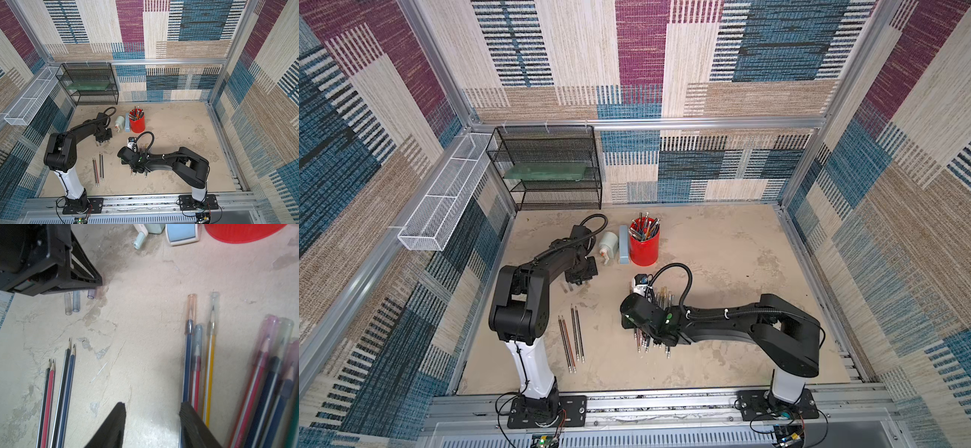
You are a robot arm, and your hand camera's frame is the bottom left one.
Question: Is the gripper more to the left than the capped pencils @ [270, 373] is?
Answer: Yes

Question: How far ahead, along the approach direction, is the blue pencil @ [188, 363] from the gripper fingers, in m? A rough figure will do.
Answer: 0.05 m in the pointing direction.

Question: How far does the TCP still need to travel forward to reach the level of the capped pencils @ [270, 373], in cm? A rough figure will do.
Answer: Something like 3 cm.

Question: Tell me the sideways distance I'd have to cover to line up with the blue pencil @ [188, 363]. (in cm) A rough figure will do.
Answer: It's 4 cm to the right.

